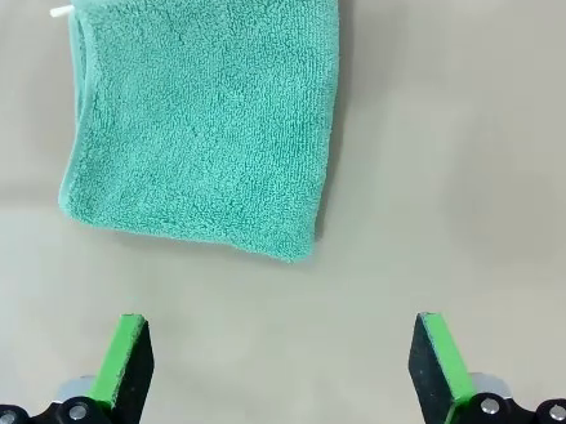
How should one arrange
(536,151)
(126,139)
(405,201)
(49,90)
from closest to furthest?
(536,151) → (405,201) → (126,139) → (49,90)

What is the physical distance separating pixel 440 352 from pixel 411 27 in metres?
0.18

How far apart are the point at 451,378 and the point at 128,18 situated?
0.26m

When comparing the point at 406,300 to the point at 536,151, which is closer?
the point at 536,151

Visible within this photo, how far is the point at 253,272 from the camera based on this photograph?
1.001ft

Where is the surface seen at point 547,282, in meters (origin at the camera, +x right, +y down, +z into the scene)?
(0.154, 0.042, 0.240)

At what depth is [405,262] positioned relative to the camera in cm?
26.8

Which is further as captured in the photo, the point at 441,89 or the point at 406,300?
the point at 406,300

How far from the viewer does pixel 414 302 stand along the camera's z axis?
10.71 inches

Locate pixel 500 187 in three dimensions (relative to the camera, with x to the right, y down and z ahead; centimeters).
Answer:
(11.9, -1.3, 23.7)

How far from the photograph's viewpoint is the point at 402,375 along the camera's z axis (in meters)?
0.29

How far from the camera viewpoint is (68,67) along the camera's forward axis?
31.3cm

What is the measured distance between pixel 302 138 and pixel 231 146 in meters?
0.04

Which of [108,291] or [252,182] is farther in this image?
[108,291]

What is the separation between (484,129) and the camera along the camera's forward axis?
232mm

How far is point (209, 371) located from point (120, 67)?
231mm

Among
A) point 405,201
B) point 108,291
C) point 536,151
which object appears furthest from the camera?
point 108,291

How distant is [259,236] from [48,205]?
7.92 inches

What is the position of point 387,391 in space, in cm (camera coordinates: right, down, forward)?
(7.1, 12.1, 29.6)

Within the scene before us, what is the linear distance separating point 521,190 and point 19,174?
0.38m

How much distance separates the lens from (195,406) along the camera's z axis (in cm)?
36.3

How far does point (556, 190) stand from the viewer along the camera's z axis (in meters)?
0.23

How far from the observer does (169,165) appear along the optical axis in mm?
287
